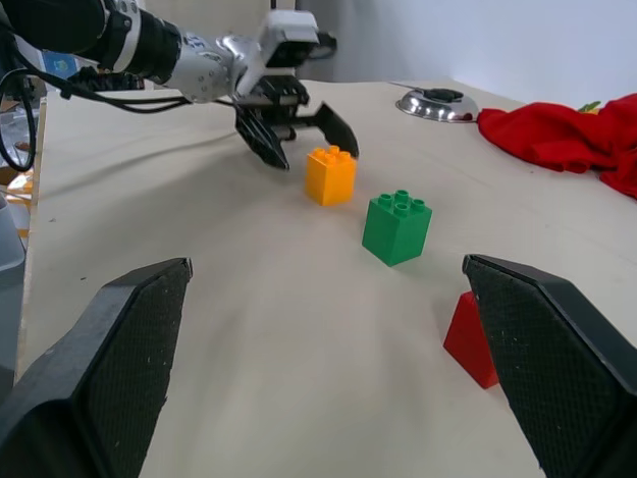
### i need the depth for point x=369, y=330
approximately 22.5 cm

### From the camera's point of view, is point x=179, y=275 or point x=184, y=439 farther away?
point x=184, y=439

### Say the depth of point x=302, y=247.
approximately 29.3 cm

